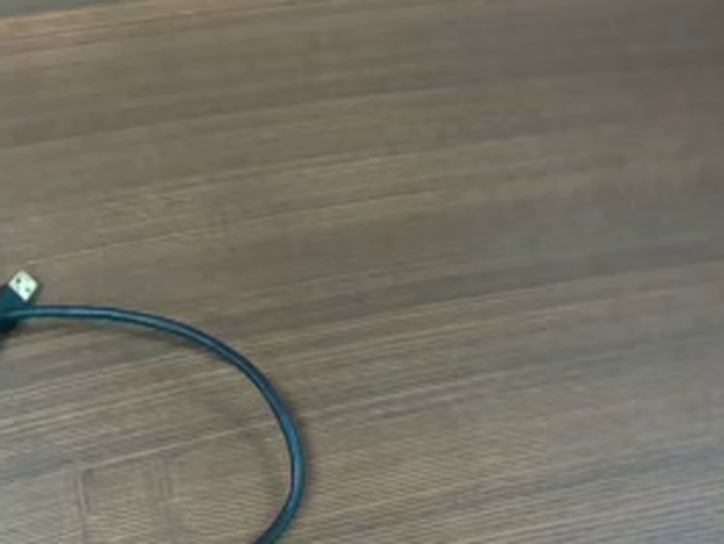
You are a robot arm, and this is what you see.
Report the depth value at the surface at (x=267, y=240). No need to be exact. 46 cm
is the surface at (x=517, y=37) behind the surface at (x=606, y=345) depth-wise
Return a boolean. true
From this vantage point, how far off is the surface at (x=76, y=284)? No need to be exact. 42 cm
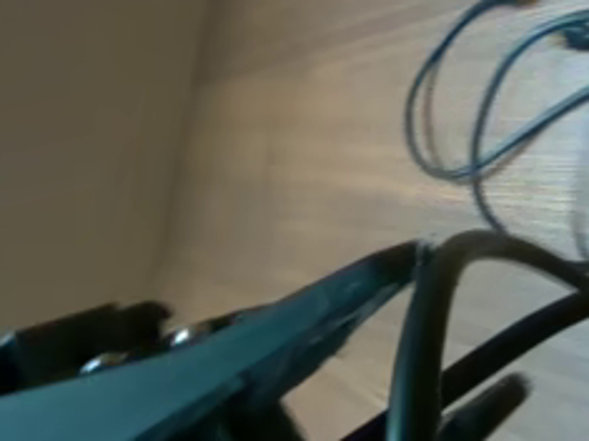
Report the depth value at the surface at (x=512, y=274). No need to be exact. 47 cm
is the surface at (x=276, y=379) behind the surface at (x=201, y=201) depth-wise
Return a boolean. false
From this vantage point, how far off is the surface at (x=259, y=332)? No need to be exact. 12 cm
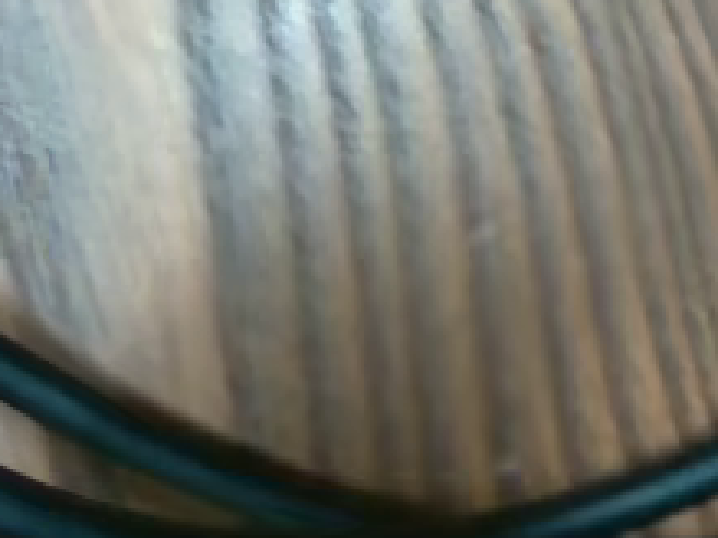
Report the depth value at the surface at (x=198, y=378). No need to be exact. 12 cm
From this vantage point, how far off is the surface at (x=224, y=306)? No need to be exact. 11 cm
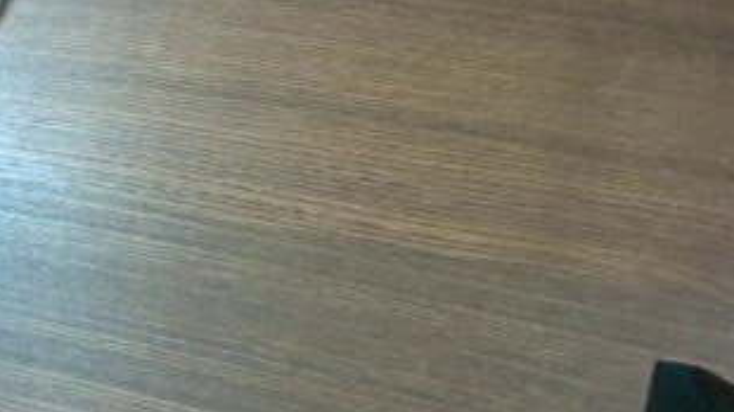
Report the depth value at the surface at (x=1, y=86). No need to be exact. 35 cm
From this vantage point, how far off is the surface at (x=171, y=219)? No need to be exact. 34 cm
